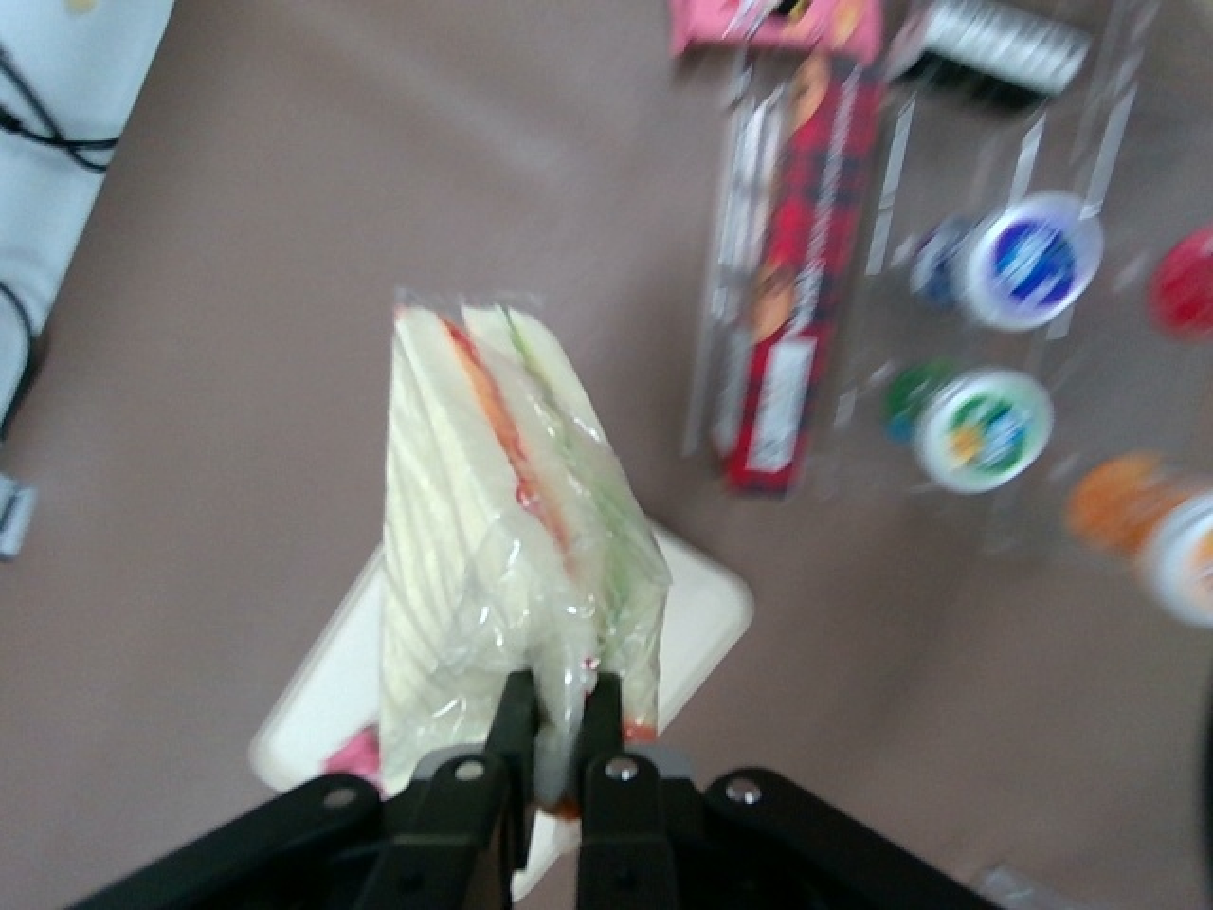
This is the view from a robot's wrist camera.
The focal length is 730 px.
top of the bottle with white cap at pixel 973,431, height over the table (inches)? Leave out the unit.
6.6
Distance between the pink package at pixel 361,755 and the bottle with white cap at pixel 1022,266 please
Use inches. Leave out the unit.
22.2
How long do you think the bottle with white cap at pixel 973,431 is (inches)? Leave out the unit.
3.4
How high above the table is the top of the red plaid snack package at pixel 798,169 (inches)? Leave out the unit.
4.4
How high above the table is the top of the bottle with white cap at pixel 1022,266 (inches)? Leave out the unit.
6.6
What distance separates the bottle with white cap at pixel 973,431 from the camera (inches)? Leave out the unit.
13.8
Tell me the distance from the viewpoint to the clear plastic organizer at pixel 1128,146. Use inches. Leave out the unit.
18.4
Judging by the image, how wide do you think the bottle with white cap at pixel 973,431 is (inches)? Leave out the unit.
2.4
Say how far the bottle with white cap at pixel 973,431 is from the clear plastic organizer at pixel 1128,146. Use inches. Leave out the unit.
10.7
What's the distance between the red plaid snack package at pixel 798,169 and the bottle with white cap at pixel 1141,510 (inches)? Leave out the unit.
9.1
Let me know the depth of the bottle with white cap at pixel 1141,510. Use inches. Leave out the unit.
12.9
